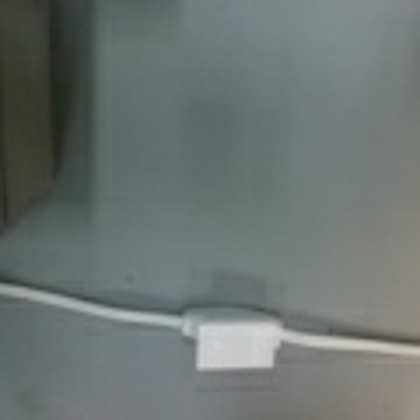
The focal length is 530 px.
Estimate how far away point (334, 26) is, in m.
0.262
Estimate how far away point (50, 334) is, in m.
0.335
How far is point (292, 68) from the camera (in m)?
0.269
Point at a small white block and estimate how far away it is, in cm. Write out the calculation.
Pixel: (236, 344)
Edges: (190, 339), (278, 339)
Size in the image = 278 - 190 = 88 px
Physical size ≈ 4.9 cm
Depth = focal length * physical size / size in the image = 530 * 4.9 / 88 = 29.5 cm
